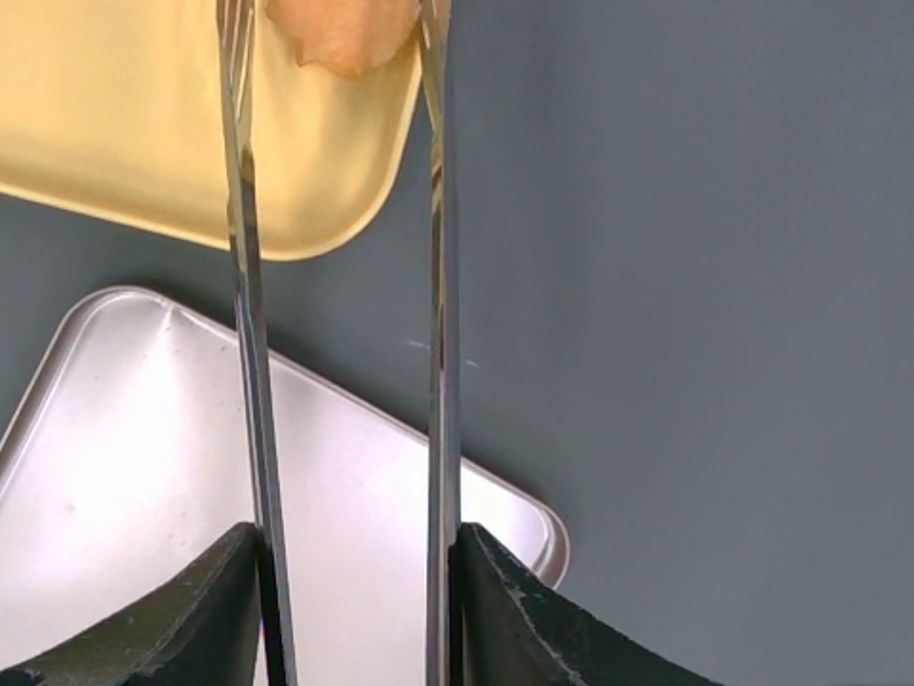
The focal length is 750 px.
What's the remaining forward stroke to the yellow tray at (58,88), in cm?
13.3 centimeters or so.

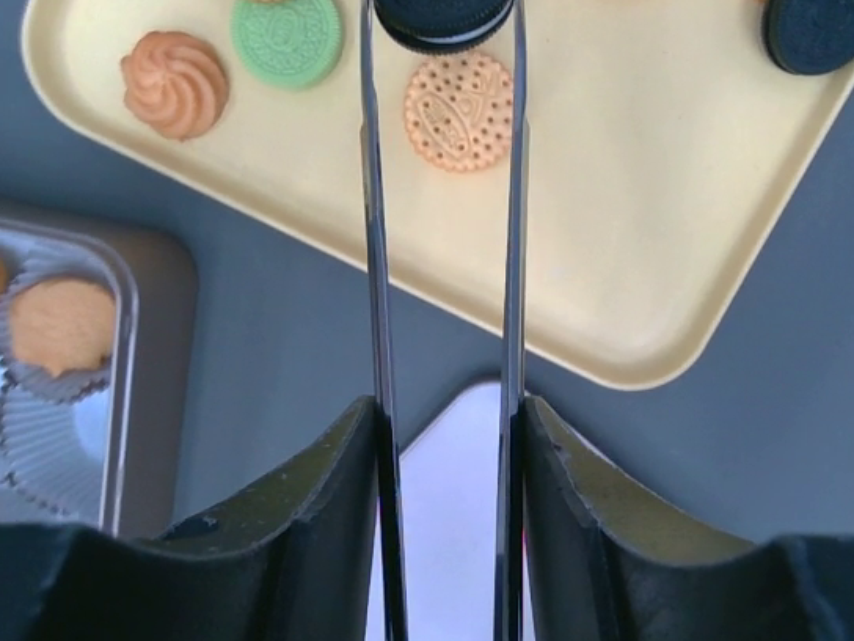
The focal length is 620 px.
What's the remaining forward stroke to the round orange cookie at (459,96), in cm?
14.8 centimeters or so.

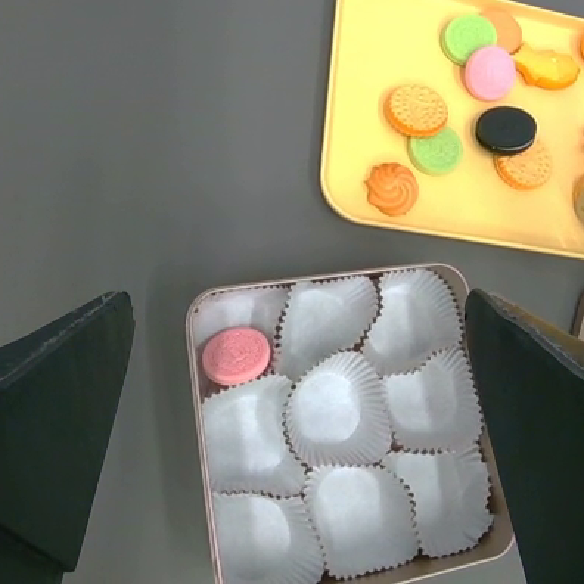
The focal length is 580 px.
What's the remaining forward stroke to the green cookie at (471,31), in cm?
35.2 centimeters or so.

